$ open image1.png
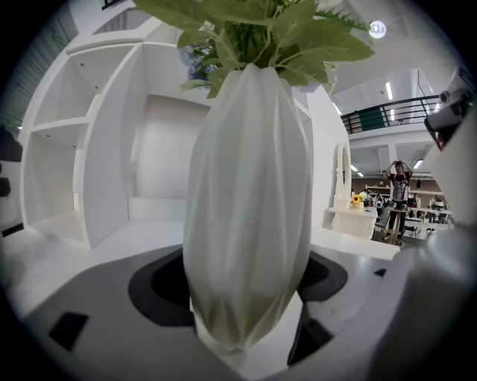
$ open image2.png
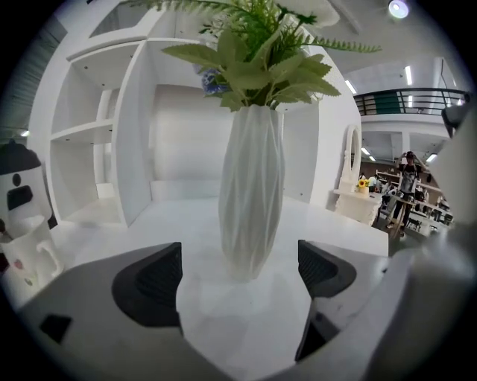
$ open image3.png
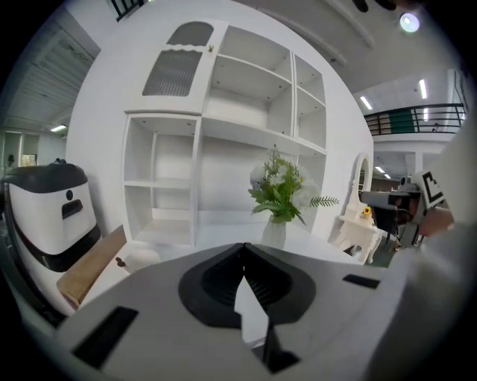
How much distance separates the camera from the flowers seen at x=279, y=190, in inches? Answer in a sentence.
The depth is 9 in.
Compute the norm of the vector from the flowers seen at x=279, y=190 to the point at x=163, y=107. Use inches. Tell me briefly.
17 in
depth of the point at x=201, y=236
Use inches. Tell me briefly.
Estimated at 20 in.
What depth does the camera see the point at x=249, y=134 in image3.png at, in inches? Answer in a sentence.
The depth is 19 in.
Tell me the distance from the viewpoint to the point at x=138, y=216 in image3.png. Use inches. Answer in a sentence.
It's 15 in away.
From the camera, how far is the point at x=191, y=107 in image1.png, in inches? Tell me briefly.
16 in.
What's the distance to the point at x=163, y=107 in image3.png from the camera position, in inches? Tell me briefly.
About 11 in from the camera.
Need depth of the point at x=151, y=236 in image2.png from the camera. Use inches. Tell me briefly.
Close to 8 in.
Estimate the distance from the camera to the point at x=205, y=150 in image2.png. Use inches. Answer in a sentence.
The camera is 19 in from the point at x=205, y=150 in image2.png.
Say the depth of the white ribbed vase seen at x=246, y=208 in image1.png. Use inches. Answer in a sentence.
It's roughly 3 in from the lens.
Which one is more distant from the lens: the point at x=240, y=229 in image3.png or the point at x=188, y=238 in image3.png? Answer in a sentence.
The point at x=240, y=229 in image3.png is farther.
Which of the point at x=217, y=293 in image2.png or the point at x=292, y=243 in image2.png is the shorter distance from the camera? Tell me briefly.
Closer: the point at x=217, y=293 in image2.png
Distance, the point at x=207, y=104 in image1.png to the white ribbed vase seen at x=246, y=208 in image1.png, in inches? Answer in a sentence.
My estimate is 21 in.
